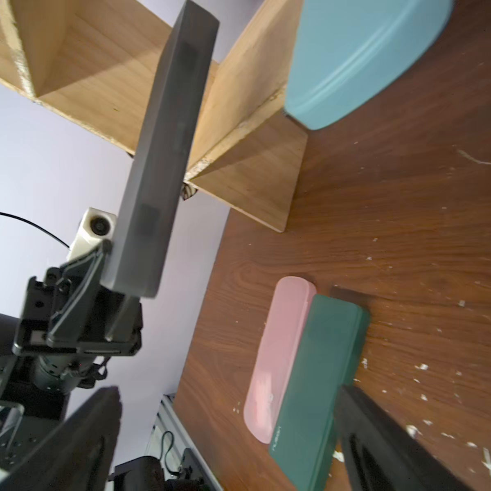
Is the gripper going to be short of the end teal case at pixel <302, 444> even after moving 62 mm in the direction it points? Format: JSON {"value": true}
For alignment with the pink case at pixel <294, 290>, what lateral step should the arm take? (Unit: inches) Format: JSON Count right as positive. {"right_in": 4.4}
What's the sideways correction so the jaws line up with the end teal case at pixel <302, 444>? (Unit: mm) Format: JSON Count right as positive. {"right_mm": 91}
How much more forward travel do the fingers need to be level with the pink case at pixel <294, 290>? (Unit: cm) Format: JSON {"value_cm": 28.6}
